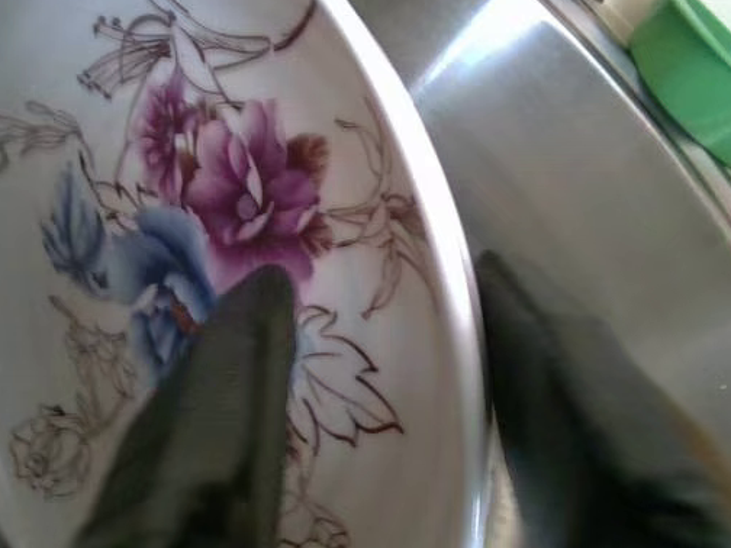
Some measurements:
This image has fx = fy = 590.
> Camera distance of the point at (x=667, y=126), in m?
0.343 m
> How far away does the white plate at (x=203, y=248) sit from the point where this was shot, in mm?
132 mm
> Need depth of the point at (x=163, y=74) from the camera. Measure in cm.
13.0 cm
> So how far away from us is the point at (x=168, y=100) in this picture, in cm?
13.1 cm
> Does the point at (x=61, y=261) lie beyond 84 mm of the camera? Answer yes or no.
yes
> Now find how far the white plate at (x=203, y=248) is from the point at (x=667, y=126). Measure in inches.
12.1 in
